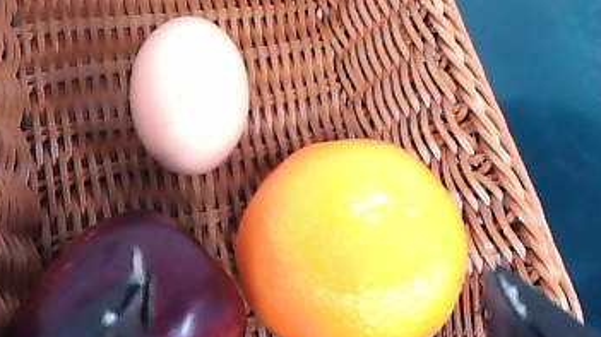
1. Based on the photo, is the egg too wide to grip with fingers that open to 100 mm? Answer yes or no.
no
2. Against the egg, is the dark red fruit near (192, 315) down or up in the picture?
down
